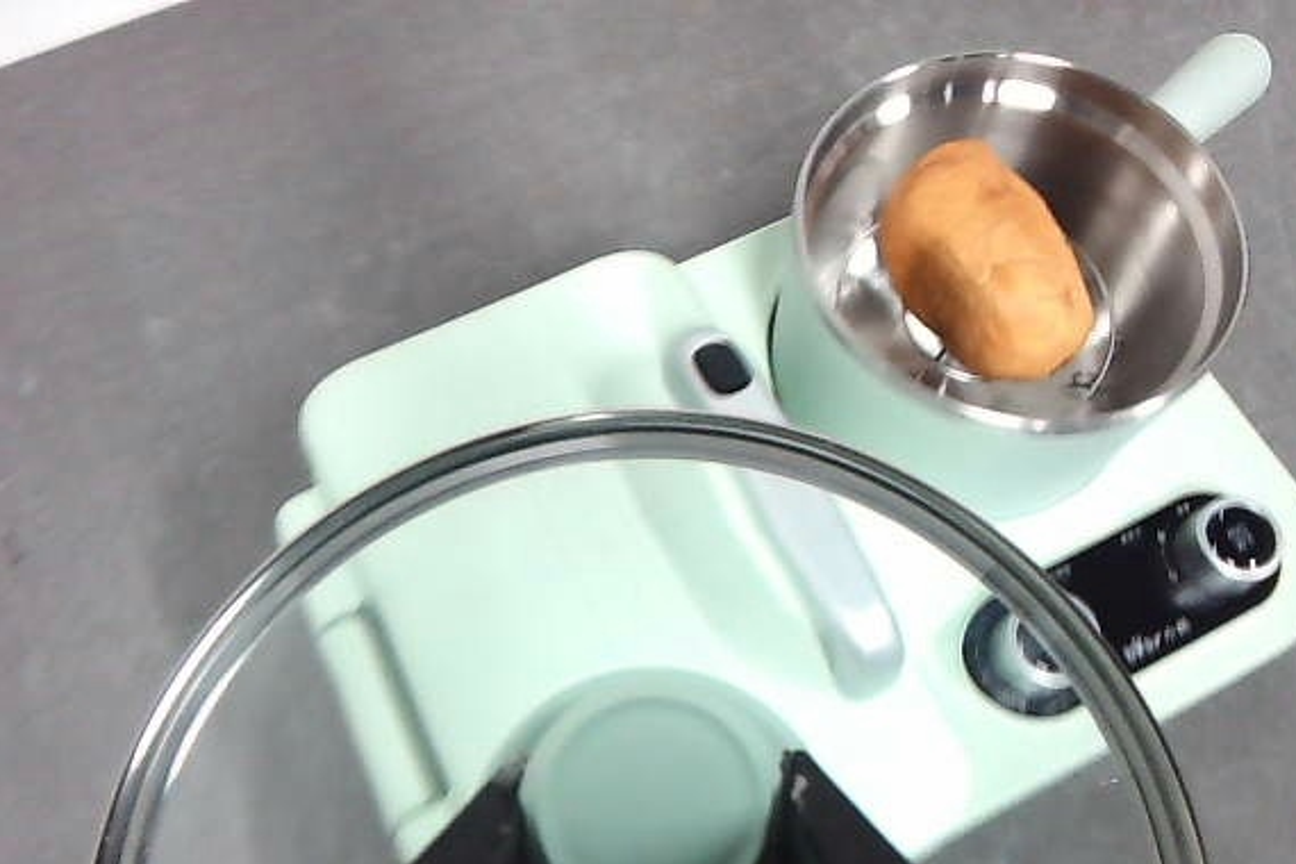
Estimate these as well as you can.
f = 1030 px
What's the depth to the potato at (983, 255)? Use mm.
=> around 359 mm
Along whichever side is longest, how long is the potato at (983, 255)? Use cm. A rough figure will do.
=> around 9 cm
